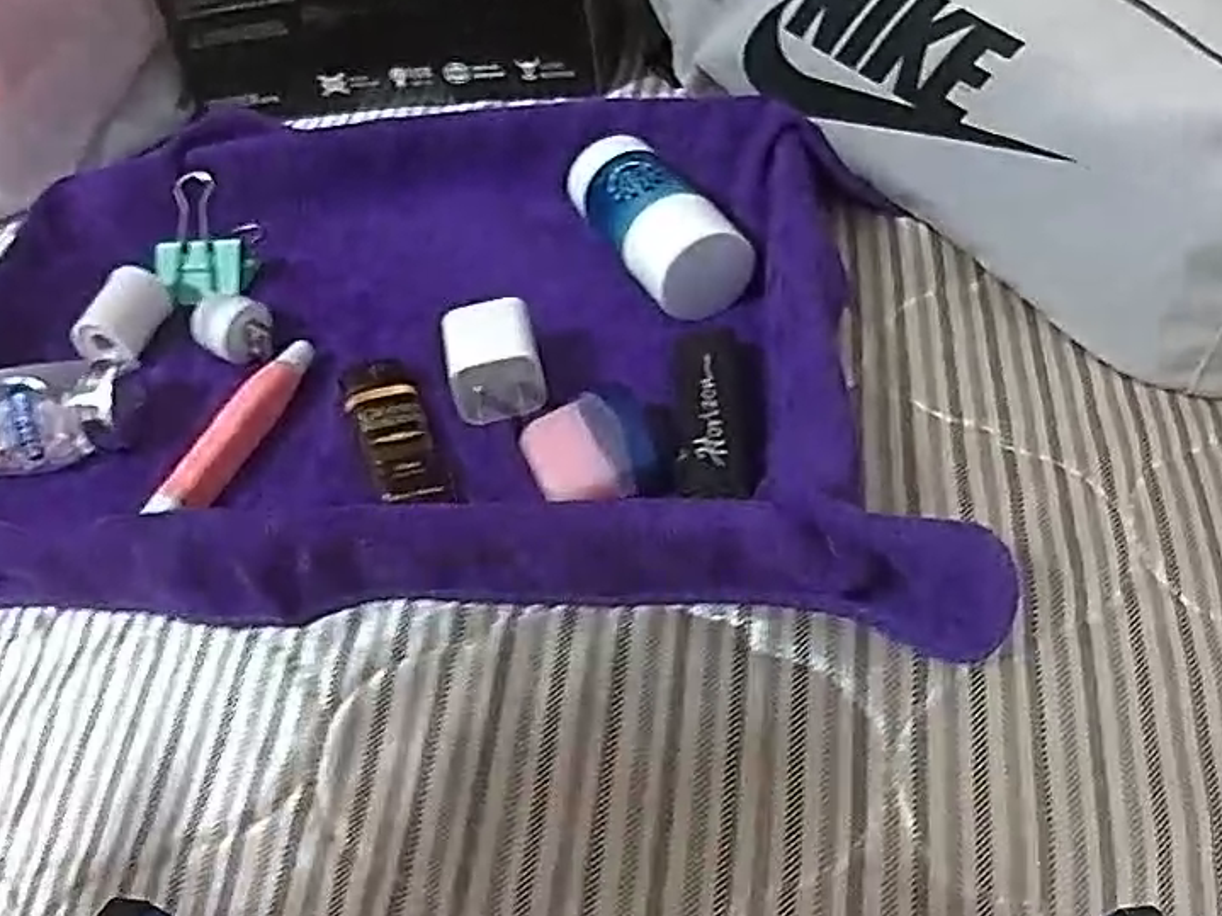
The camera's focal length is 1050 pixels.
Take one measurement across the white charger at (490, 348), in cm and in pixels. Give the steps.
True size ~ 3.9 cm
Endpoints: (481, 301), (505, 419)
Apparent size = sqrt((505 - 481)**2 + (419 - 301)**2) = 120 px
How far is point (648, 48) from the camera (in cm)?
46.8
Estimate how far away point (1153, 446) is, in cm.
30.9
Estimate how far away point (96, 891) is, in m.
0.256
